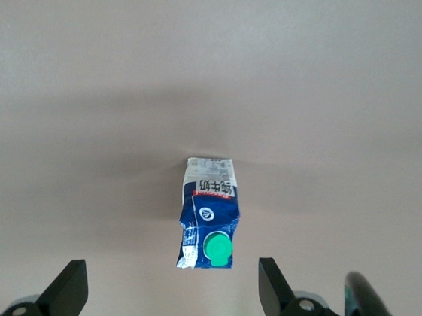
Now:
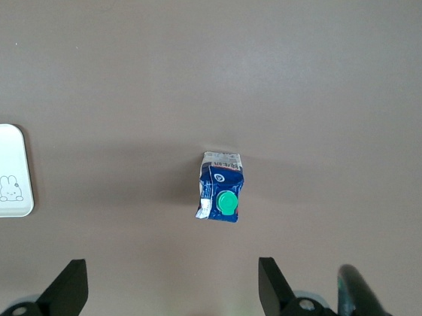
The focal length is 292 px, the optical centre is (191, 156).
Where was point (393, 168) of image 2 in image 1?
[419, 169]
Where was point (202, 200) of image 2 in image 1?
[184, 248]
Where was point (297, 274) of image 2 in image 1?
[300, 288]
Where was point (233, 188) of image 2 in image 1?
[226, 228]
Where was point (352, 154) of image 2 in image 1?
[370, 154]
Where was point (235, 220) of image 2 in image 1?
[229, 266]
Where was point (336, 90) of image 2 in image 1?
[355, 75]
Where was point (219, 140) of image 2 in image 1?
[205, 142]
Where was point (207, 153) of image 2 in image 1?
[191, 161]
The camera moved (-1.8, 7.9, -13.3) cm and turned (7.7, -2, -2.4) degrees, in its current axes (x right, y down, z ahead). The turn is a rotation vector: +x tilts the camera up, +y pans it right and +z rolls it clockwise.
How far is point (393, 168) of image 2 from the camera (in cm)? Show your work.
In image 1: (419, 169)
Lens distortion: small
With the camera's turn undone = (419, 169) rotated by (-7.7, 2, 2.4) degrees = (439, 220)
Shift in y = 220 - 168 = 52 px
Pixels from centre = 220 - 156 = 64 px
Depth = (focal length * move down - pixels from centre * move ahead) / shift = (292 * 7.9 - 64 * (-13.3)) / 52 = (2306.8 - (-851.2)) / 52 = 3158 / 52 = 60.7 cm
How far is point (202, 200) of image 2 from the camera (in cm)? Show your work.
In image 1: (184, 248)
Lens distortion: small
With the camera's turn undone = (184, 248) rotated by (-7.7, 2, 2.4) degrees = (189, 293)
Shift in y = 293 - 200 = 93 px
Pixels from centre = 293 - 156 = 137 px
Depth = (focal length * move down - pixels from centre * move ahead) / shift = (292 * 7.9 - 137 * (-13.3)) / 93 = (2306.8 - (-1822.1)) / 93 = 4128.9 / 93 = 44.4 cm
